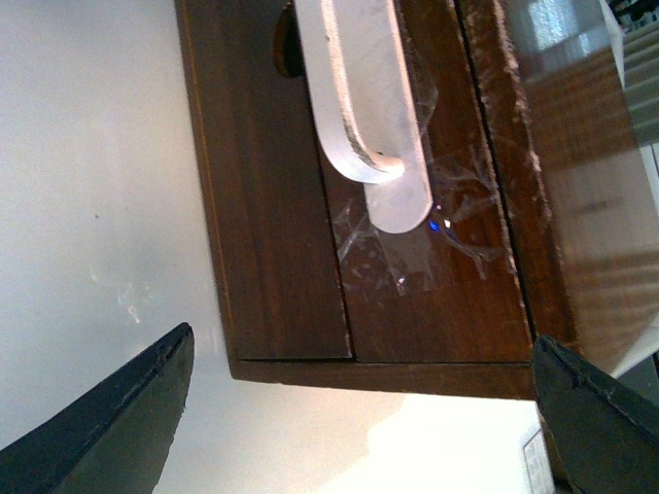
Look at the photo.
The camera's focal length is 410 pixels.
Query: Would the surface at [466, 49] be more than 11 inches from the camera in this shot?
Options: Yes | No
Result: No
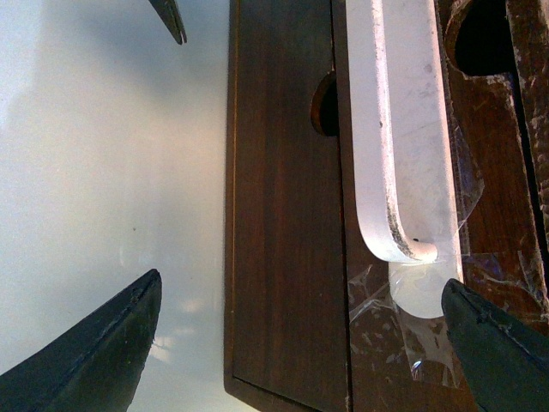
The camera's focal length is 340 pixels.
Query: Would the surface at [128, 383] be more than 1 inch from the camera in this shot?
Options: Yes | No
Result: Yes
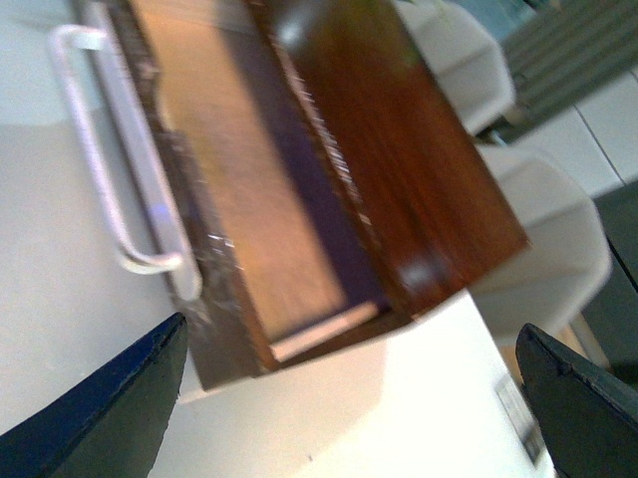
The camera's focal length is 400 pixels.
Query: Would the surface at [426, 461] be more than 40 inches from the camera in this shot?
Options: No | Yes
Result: No
